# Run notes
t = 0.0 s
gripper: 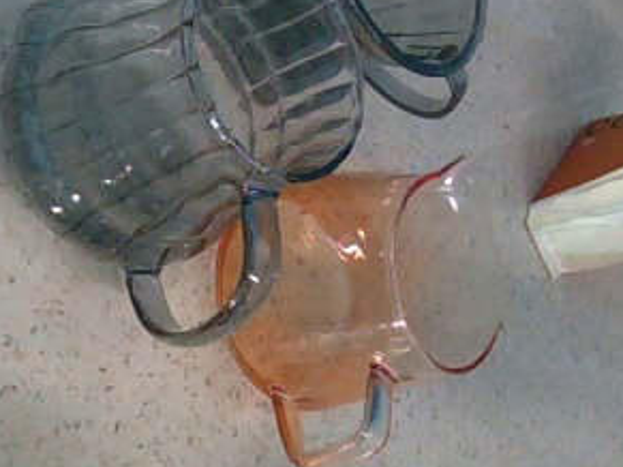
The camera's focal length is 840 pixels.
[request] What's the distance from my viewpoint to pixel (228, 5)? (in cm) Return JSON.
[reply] {"answer_cm": 30.5}
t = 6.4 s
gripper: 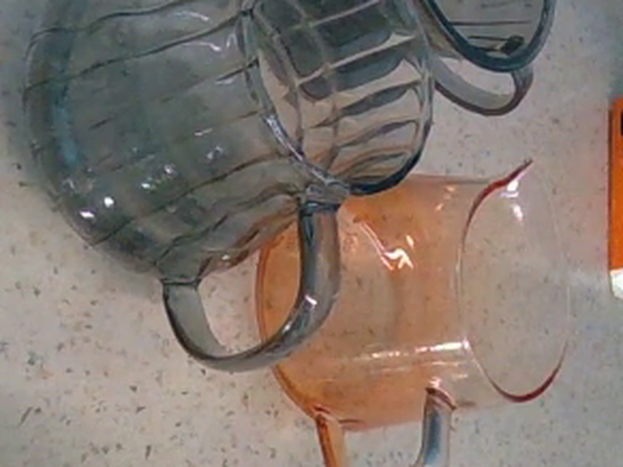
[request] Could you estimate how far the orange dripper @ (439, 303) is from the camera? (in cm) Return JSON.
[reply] {"answer_cm": 26.9}
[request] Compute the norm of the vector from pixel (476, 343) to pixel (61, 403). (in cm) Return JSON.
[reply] {"answer_cm": 13.6}
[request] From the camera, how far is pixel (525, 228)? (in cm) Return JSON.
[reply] {"answer_cm": 31.7}
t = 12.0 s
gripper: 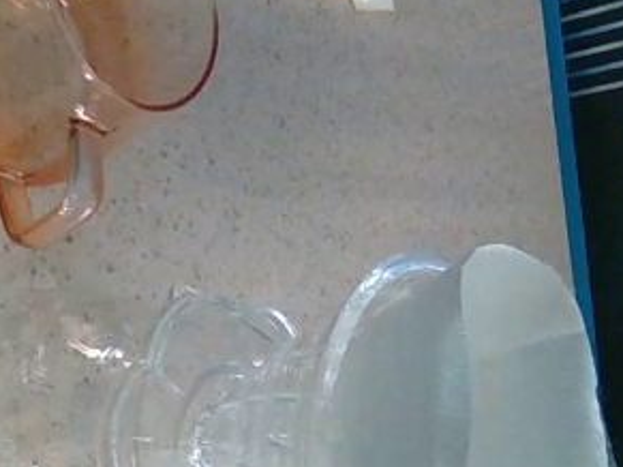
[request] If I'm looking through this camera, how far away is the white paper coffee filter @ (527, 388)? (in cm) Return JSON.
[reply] {"answer_cm": 20.0}
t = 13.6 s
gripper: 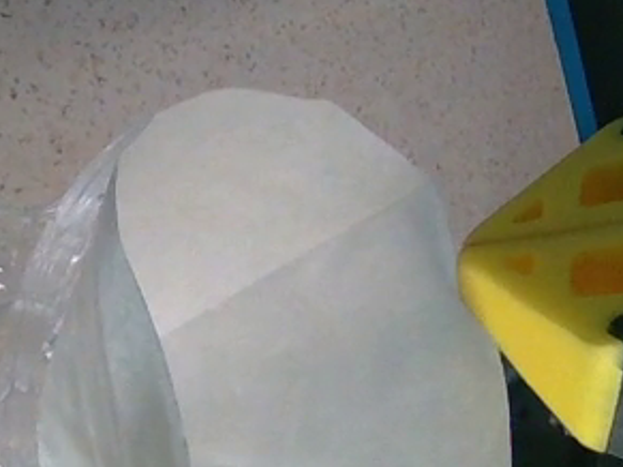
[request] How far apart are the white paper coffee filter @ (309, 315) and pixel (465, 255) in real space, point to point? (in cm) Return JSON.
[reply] {"answer_cm": 3.2}
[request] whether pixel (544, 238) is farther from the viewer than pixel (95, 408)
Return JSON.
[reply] {"answer": true}
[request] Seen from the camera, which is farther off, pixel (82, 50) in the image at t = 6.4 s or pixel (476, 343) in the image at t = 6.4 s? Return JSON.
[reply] {"answer": "pixel (476, 343) in the image at t = 6.4 s"}
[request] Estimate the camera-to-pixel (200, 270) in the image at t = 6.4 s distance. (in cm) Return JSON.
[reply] {"answer_cm": 26.8}
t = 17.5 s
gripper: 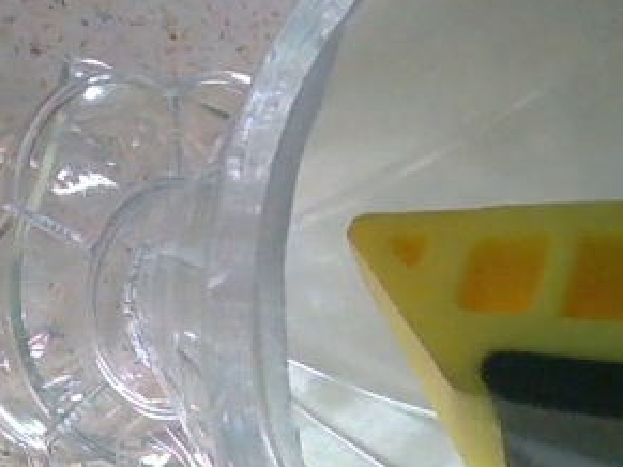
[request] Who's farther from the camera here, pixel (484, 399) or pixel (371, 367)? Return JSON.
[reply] {"answer": "pixel (371, 367)"}
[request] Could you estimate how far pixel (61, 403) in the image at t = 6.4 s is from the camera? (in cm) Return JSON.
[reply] {"answer_cm": 25.5}
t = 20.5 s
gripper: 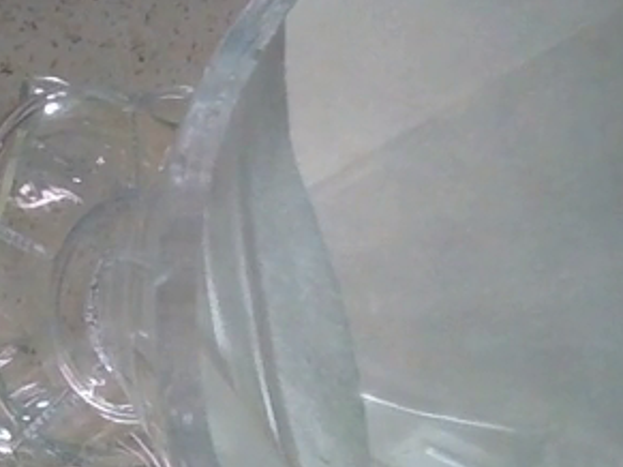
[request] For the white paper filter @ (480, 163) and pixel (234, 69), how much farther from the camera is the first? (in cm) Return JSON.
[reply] {"answer_cm": 4.9}
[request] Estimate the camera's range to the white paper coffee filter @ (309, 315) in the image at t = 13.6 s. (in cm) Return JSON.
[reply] {"answer_cm": 16.7}
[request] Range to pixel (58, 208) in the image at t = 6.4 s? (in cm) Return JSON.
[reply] {"answer_cm": 24.9}
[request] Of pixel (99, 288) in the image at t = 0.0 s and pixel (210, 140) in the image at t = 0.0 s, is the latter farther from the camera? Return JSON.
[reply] {"answer": false}
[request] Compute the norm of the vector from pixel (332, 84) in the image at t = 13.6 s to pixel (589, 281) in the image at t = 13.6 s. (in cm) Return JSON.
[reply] {"answer_cm": 31.7}
